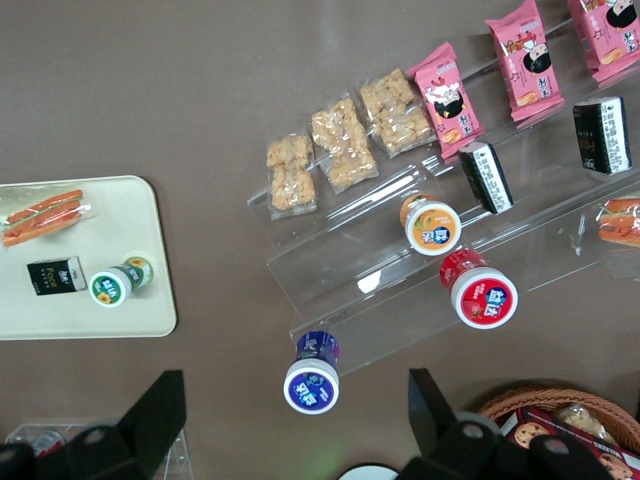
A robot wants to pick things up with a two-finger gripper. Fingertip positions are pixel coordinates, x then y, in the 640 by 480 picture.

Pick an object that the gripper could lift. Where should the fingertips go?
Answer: [[462, 187], [504, 167]]

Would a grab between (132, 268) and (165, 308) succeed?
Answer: No

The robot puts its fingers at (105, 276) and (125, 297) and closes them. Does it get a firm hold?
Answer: No

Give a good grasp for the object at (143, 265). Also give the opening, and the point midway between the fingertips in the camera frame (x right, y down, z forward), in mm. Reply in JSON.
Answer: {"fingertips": [[106, 261], [134, 302]], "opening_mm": 73, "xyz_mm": [-301, 62, 567]}

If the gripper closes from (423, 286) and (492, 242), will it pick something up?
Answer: No

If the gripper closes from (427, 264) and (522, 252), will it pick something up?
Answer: No

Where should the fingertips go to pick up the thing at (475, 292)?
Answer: [[443, 311], [510, 265]]

